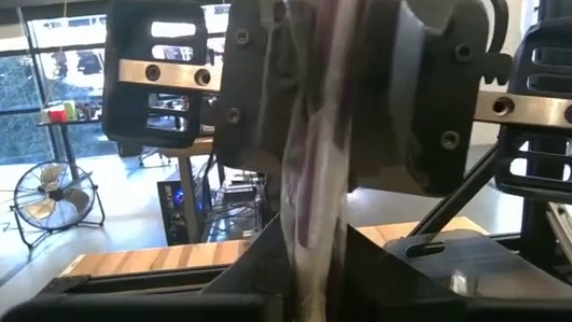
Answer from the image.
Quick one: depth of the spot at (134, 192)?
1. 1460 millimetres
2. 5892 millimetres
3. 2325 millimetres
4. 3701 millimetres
4
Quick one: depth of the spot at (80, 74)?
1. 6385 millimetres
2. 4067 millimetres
2
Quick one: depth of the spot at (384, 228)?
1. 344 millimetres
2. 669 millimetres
2
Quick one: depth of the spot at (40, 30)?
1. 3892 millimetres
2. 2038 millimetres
1
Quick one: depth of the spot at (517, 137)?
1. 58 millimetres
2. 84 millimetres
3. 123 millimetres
3
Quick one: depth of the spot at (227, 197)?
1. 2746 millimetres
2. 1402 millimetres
1
